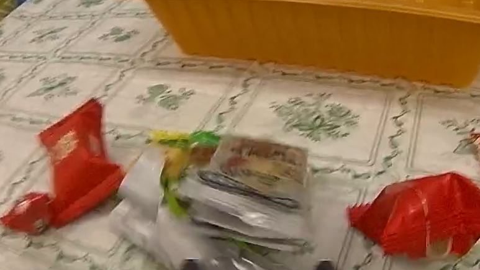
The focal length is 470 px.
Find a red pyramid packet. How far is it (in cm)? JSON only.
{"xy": [430, 215], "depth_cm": 15.0}
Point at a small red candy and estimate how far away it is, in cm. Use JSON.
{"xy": [29, 215], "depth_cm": 21.5}
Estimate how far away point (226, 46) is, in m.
0.322
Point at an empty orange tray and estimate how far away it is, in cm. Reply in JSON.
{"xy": [321, 4], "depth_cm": 24.7}
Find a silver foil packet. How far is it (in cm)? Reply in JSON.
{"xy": [253, 259], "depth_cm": 15.9}
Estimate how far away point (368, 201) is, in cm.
21.2
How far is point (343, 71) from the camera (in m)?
0.300
